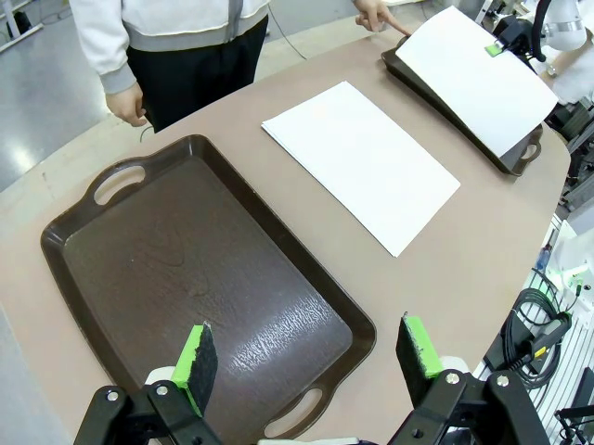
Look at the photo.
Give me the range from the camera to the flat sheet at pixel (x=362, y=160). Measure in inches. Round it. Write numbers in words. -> Twenty-one inches
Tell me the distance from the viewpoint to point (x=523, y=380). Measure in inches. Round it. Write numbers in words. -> Twenty-one inches
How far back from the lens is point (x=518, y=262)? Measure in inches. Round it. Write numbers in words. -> Twenty inches
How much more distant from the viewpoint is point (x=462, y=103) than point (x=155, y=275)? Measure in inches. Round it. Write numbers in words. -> Seven inches
